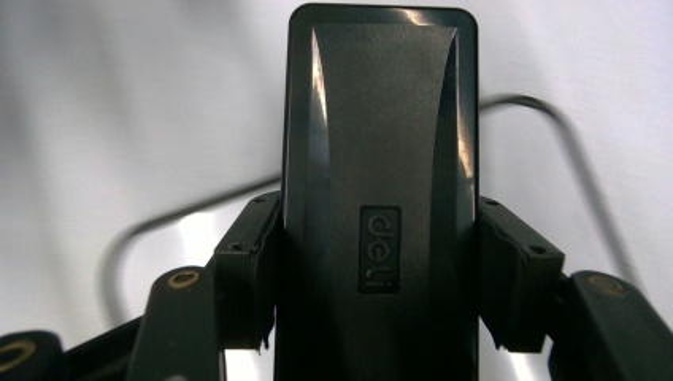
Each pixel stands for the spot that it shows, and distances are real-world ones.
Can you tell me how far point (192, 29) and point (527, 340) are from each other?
0.448 ft

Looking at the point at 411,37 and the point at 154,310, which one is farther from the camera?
the point at 411,37

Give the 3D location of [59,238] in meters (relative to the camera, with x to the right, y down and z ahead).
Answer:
(-0.094, 0.017, 0.116)

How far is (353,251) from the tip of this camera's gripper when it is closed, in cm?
4.1

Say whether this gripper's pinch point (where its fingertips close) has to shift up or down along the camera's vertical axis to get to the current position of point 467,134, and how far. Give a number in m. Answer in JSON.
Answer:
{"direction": "up", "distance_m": 0.019}

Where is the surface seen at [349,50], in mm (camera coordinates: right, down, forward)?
(3, -32, 78)

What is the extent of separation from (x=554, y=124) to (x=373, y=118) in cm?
8.1

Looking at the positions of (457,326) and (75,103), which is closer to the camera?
(457,326)

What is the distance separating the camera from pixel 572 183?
0.12m

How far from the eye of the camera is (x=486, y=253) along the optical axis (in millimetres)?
71

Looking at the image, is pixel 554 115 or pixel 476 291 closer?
pixel 476 291

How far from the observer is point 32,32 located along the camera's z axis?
122 mm

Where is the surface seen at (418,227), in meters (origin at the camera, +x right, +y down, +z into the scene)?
(0.017, 0.008, 0.073)

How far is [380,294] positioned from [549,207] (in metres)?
0.08

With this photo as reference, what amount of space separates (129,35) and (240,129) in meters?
0.05

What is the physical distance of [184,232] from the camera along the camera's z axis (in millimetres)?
114

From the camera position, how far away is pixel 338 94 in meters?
0.08

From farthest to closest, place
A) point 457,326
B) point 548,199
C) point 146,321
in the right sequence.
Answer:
point 548,199 → point 457,326 → point 146,321

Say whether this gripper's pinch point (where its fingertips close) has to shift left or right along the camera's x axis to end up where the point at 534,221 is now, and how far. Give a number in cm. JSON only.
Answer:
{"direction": "right", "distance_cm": 5.8}

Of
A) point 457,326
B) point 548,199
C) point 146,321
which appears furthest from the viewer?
point 548,199

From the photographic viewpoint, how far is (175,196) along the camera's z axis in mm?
118

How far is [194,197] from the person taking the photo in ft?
0.39

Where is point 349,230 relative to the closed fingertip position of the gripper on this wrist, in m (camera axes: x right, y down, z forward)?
(-0.006, 0.002, -0.039)

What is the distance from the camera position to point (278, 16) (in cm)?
12.4

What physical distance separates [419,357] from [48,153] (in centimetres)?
13.5

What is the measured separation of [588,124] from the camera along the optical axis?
0.12m

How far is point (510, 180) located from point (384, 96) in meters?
0.07
